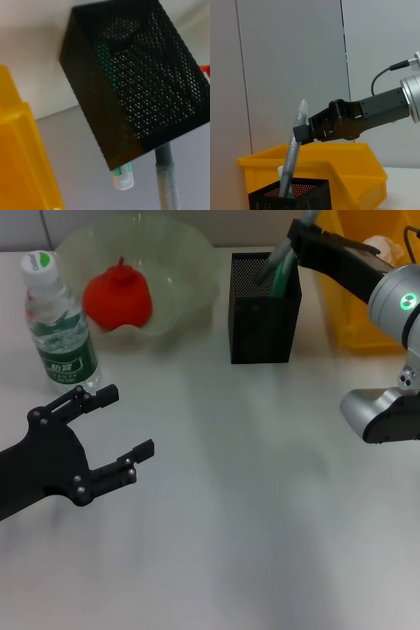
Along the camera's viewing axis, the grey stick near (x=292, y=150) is 0.426 meters out.
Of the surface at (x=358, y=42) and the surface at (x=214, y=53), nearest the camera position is the surface at (x=214, y=53).
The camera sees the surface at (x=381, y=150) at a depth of 0.896 meters.
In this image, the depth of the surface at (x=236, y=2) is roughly 0.590 meters.
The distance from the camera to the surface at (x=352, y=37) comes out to 0.906 meters.
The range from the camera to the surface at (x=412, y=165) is 0.860 meters.
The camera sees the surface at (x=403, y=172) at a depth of 0.812 meters.
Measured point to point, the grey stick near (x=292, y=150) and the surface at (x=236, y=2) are 0.311 meters apart.
